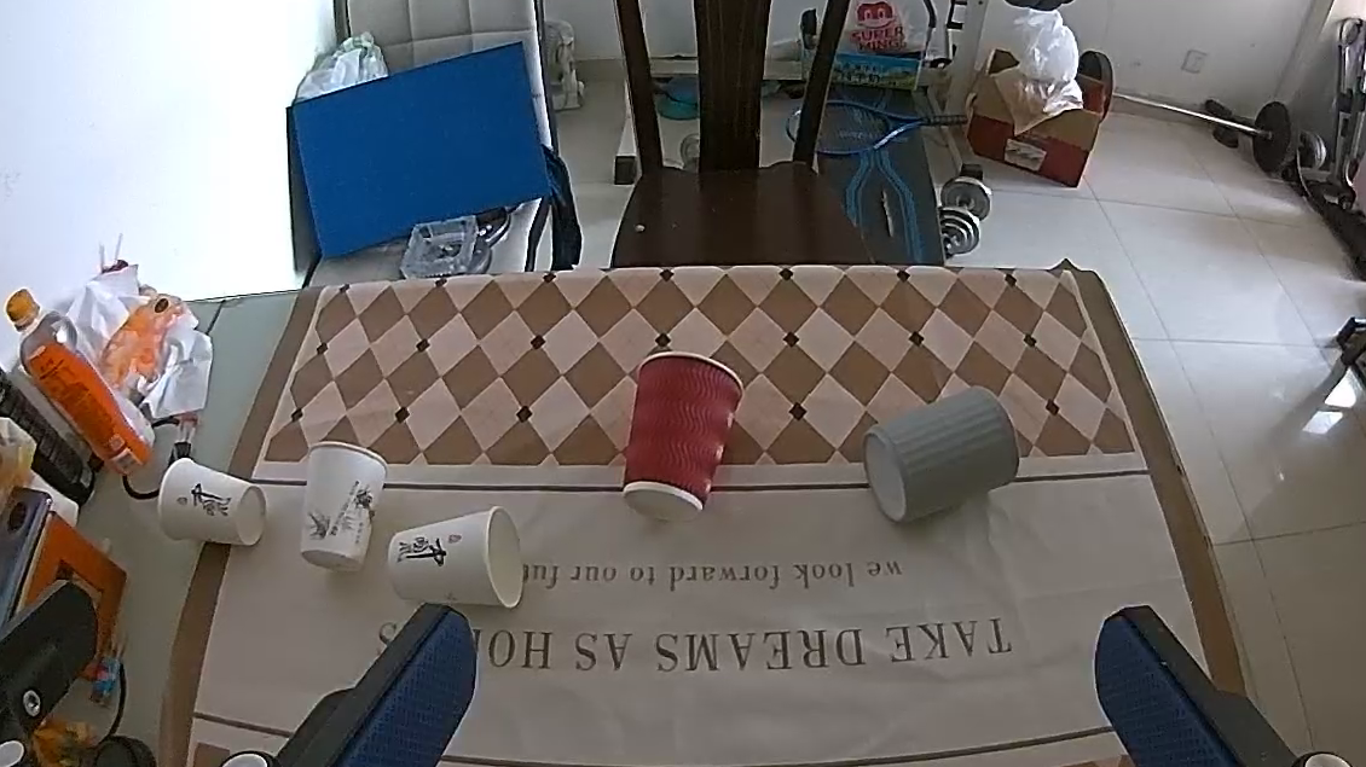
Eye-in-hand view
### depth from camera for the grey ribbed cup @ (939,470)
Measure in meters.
It's roughly 0.553m from the lens.

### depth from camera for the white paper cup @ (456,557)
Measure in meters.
It's roughly 0.488m from the lens.

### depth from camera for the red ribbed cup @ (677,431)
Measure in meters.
It's roughly 0.559m from the lens.

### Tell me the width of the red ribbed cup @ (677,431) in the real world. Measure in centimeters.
Best guess: 7.5cm.

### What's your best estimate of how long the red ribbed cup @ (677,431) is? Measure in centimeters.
About 12.9cm.

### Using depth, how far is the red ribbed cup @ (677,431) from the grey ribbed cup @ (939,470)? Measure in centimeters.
20.0cm

